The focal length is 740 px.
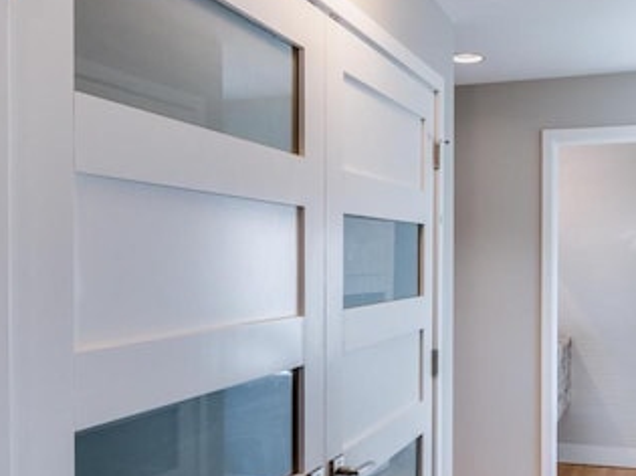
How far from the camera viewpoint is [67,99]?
106 cm

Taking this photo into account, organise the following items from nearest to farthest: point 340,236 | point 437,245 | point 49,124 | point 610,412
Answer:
point 49,124, point 340,236, point 437,245, point 610,412

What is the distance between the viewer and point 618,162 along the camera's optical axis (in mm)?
4795

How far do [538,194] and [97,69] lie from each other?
295 cm

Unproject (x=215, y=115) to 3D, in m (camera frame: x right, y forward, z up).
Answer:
(-0.18, 1.40, 0.22)

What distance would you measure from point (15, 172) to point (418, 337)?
5.56 feet

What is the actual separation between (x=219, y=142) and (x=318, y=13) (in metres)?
0.53

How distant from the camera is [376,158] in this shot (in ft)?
6.93

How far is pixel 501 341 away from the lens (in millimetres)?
3767

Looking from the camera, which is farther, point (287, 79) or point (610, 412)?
point (610, 412)

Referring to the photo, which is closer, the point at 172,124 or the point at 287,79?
the point at 172,124

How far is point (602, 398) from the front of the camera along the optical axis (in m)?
4.82

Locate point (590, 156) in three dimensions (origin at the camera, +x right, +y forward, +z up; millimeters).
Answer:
(1840, 4870, 554)

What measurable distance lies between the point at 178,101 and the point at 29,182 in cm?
38

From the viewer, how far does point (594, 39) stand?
300 cm

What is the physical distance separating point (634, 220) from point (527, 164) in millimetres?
1482

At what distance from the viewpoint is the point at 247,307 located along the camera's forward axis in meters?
1.47

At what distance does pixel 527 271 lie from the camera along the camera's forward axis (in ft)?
12.2

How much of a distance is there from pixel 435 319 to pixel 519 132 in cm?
157

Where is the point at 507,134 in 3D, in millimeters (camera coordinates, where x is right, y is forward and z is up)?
(987, 3798, 539)

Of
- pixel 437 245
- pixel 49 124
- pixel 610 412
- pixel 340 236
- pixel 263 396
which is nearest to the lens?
pixel 49 124

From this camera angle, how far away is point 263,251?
152 cm

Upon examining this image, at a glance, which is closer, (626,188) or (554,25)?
(554,25)
